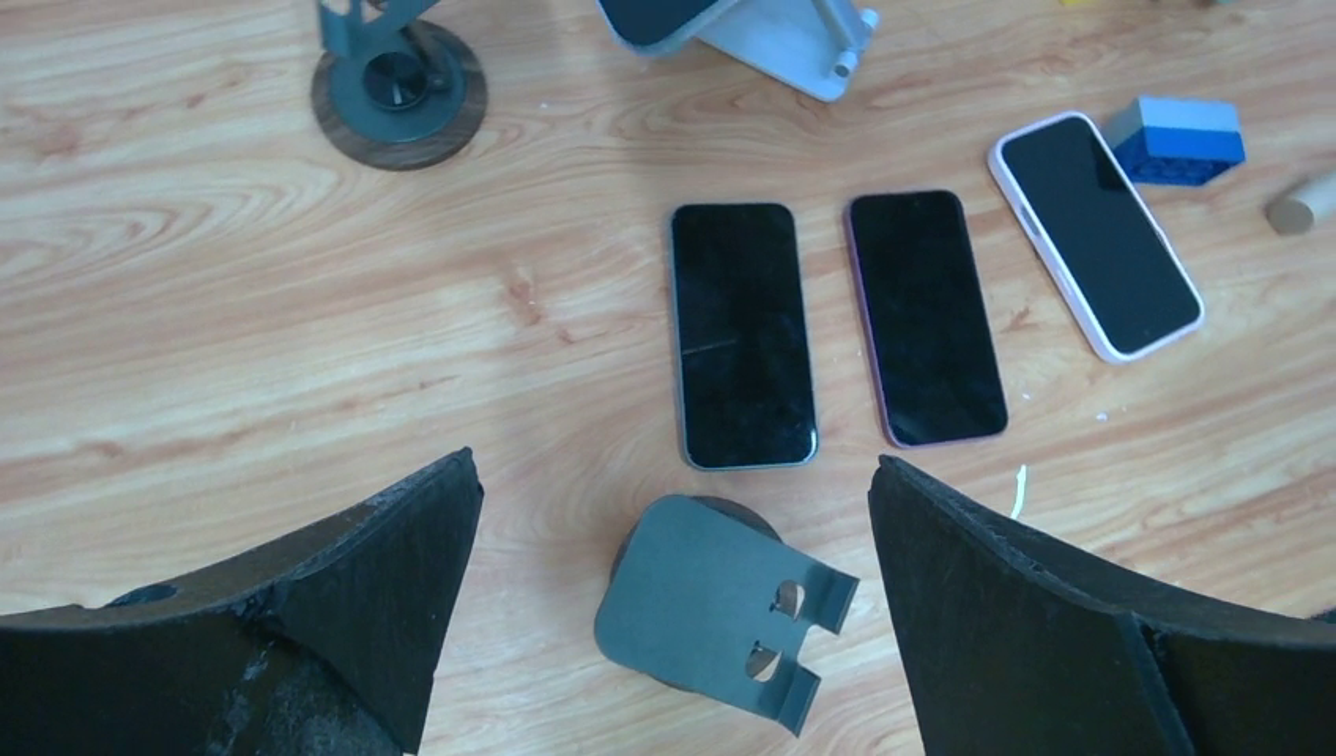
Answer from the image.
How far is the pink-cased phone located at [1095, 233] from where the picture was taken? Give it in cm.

39.9 cm

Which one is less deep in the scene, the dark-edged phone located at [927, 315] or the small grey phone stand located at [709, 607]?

the small grey phone stand

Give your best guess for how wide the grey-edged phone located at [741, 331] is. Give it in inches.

2.8 in

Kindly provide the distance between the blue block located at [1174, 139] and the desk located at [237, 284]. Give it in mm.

531 mm

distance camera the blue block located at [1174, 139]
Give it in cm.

39.7 cm

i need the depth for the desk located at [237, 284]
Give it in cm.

34.8 cm

